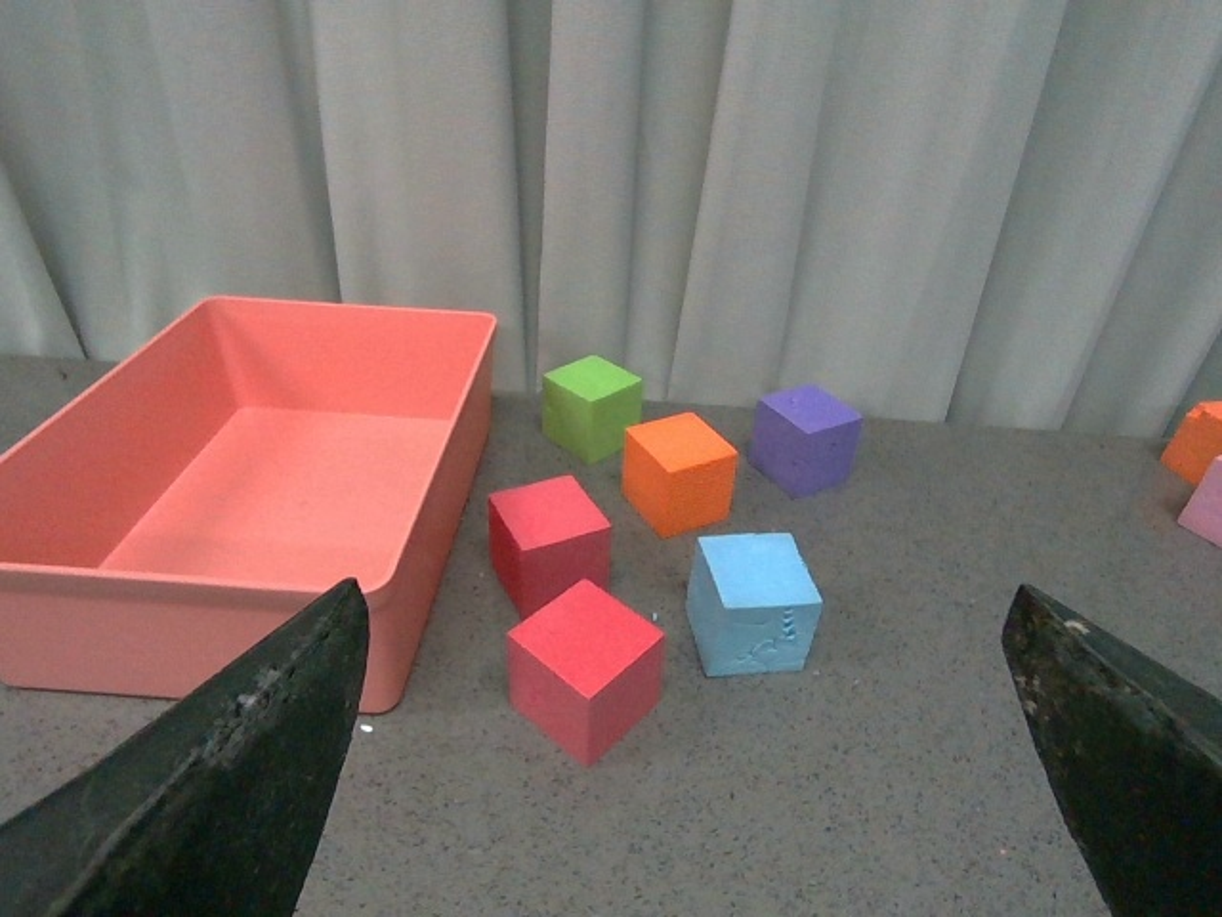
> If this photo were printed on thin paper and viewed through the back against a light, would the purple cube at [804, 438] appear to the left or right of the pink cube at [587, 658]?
left
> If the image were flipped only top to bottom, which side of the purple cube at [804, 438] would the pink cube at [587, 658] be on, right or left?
left
